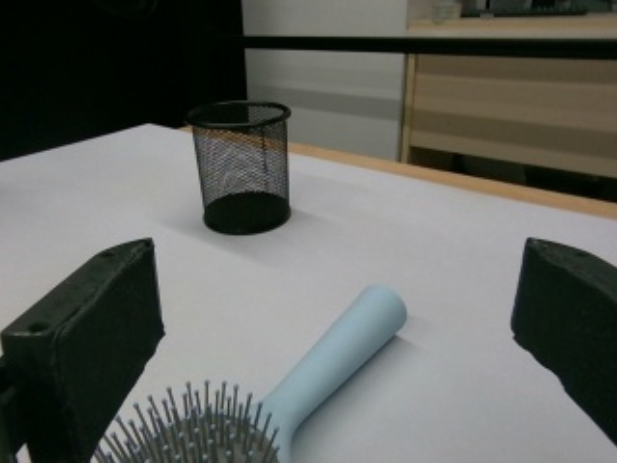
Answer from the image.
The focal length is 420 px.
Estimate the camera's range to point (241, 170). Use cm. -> 34.3 cm.
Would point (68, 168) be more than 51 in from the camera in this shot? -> No
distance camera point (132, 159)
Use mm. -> About 570 mm from the camera.
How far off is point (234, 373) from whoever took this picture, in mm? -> That's 230 mm.
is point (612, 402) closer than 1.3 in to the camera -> No
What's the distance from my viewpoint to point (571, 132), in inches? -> Roughly 50.3 in.
